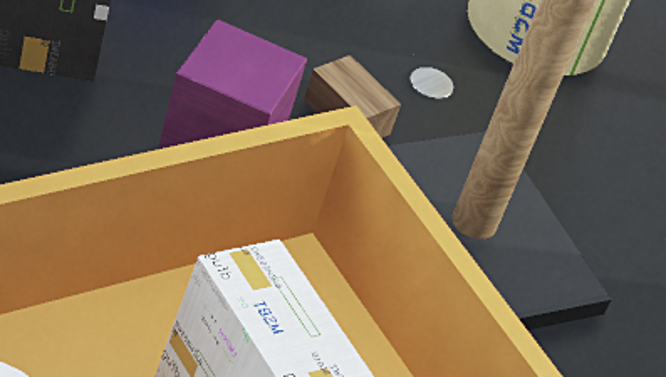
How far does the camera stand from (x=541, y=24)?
0.801 metres

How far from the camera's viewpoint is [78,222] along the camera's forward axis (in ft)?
2.562

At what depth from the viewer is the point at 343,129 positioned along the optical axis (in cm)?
83.3

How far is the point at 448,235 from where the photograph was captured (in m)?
0.796

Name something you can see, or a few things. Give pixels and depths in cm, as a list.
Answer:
- cube (230, 86): 87.1 cm
- coin (431, 82): 98.5 cm

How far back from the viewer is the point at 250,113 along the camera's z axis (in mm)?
868

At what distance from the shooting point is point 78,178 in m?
0.767

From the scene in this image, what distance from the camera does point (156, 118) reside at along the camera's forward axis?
0.916m

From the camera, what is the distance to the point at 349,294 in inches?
33.79
